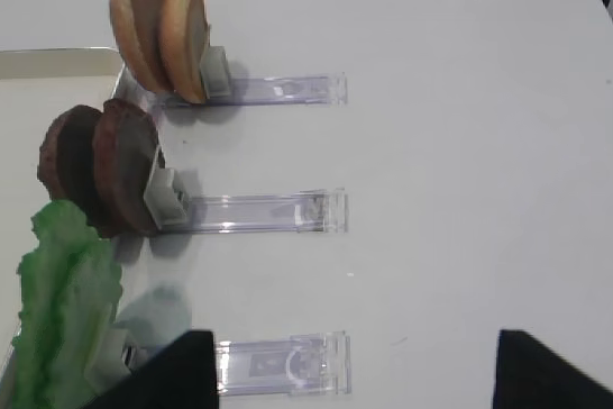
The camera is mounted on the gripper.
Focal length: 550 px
From fingertips to the lettuce at column 67, row 310, what's the distance? Reply in plain English.
Answer:
My estimate: 6.5 inches.
